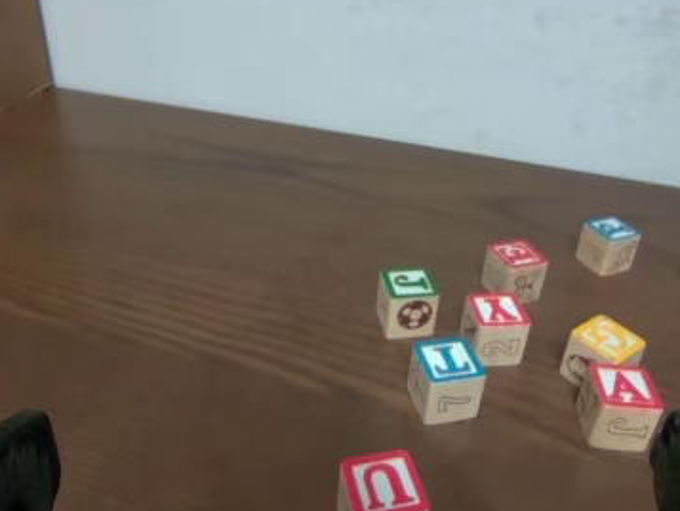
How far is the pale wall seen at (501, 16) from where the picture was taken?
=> 54.1 cm.
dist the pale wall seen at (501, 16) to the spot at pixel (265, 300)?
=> 34.0 cm.
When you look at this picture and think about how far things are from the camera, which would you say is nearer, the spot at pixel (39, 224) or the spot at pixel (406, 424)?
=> The spot at pixel (406, 424).
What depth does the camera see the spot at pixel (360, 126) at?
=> 63.6 cm.
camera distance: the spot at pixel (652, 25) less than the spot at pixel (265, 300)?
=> No.
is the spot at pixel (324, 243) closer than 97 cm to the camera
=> Yes.
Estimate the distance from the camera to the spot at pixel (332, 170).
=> 56.4 cm.
